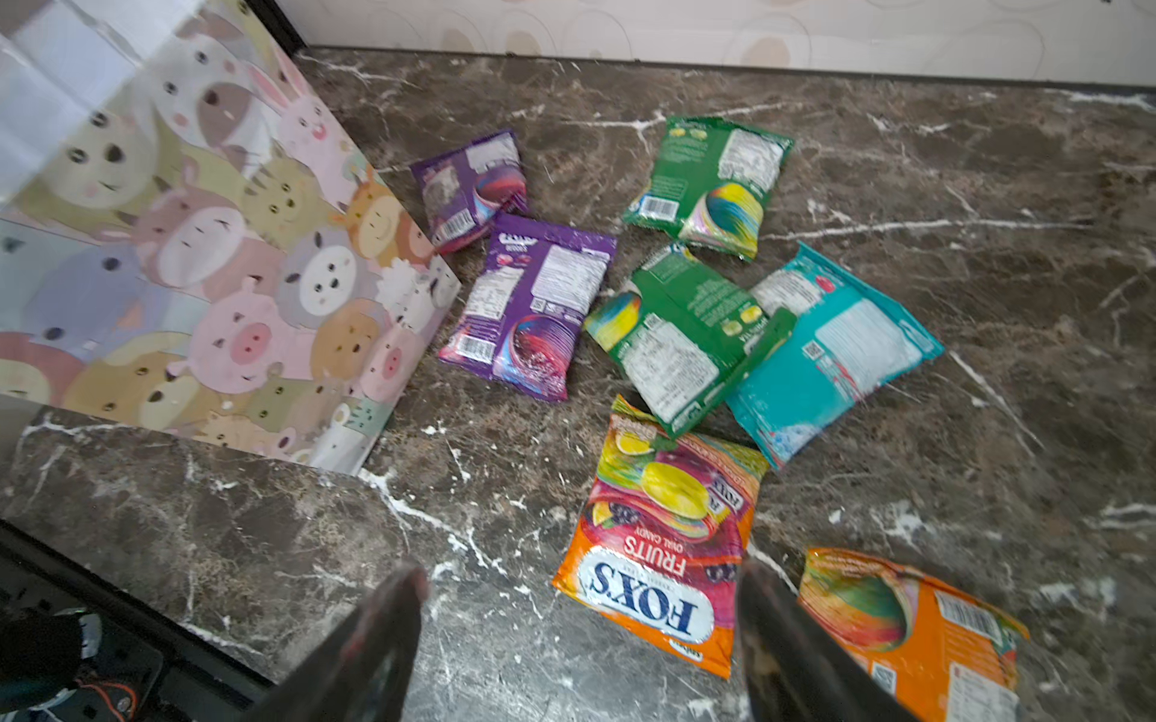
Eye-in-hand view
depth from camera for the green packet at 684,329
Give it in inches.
Looks like 13.0 inches.
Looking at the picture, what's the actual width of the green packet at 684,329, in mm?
I'd put it at 130 millimeters.
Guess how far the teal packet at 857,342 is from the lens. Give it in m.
0.317 meters, roughly.
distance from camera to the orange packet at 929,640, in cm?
It's about 24.8 centimeters away.
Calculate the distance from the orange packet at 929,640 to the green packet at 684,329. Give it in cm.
Close to 23.9 centimeters.
